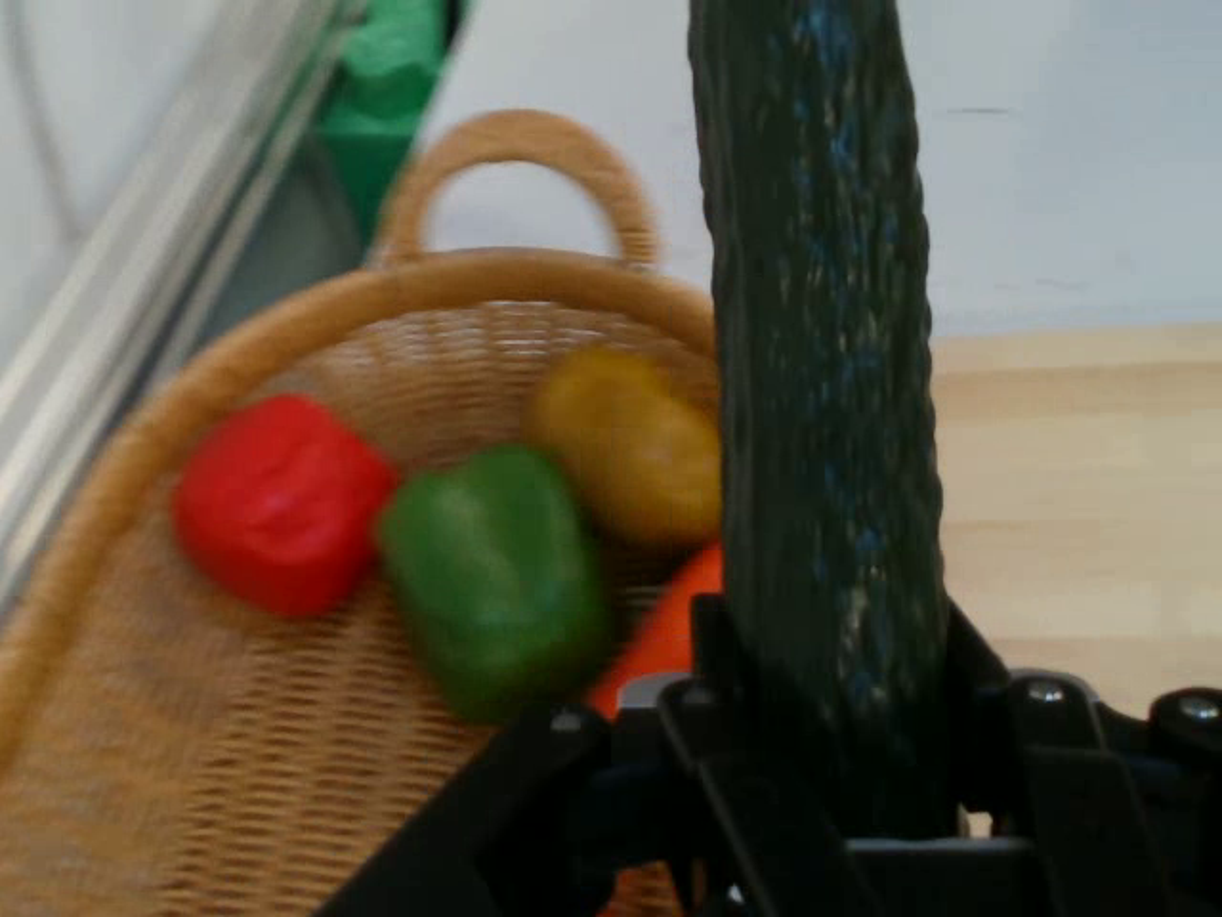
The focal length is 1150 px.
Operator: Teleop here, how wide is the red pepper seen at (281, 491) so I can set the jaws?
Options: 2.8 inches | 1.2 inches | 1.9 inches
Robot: 2.8 inches
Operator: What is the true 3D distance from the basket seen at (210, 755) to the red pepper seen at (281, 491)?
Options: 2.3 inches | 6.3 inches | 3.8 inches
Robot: 3.8 inches
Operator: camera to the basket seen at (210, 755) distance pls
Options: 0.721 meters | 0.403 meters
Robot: 0.403 meters
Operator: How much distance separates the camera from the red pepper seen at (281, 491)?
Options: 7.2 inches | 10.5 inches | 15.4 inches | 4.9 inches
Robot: 15.4 inches
